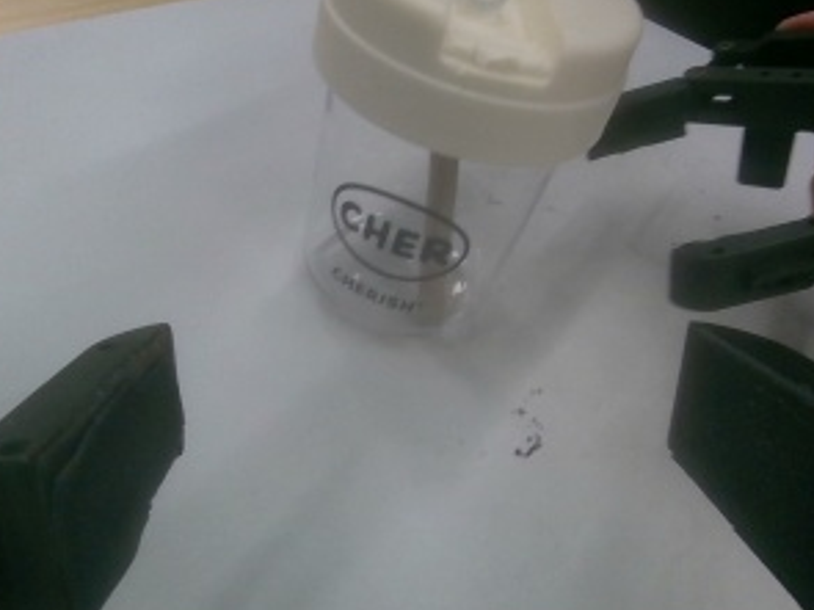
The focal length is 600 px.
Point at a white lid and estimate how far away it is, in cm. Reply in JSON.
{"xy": [475, 64], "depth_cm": 13.0}
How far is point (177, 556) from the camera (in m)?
0.16
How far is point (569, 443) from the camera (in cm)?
20.6
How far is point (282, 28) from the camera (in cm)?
35.5
